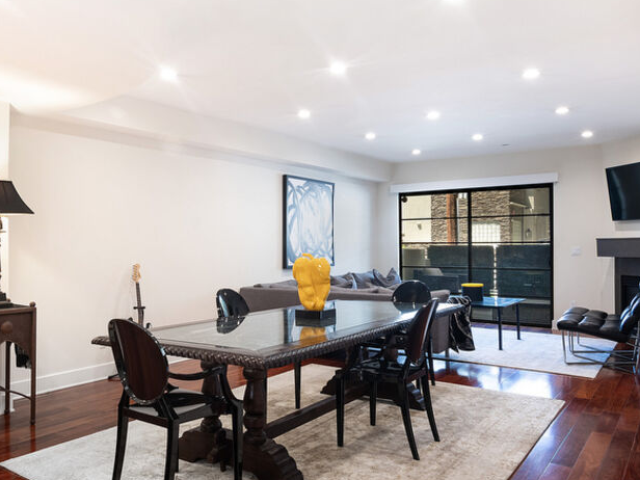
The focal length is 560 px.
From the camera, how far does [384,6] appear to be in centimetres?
326

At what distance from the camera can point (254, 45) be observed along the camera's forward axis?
3.81 metres

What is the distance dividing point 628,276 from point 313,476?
6058mm

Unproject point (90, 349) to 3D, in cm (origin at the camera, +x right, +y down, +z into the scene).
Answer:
(-222, 106, 518)

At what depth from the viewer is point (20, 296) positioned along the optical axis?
4.59 meters

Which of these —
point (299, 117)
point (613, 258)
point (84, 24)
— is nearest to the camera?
point (84, 24)

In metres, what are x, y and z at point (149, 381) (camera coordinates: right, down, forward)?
(-0.78, 0.65, 2.47)

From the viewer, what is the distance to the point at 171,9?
3075 millimetres

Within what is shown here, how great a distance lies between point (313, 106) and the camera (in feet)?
18.5

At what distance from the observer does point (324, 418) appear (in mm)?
4092

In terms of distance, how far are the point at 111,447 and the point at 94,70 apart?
8.30ft

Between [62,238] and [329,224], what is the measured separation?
4.45 m

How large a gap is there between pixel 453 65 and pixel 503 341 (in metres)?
4.13

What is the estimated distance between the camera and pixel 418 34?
3744 millimetres

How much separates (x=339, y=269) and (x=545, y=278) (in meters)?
3.09

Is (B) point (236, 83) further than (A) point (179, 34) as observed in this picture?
Yes

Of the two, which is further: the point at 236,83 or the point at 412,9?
the point at 236,83

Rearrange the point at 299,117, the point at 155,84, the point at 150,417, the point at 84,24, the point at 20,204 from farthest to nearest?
the point at 299,117, the point at 155,84, the point at 20,204, the point at 84,24, the point at 150,417

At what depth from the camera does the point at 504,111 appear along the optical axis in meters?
6.08

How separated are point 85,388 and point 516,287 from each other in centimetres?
666

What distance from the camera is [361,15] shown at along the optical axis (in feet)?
11.1

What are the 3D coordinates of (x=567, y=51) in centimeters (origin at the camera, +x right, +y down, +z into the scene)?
(175, -135, 420)
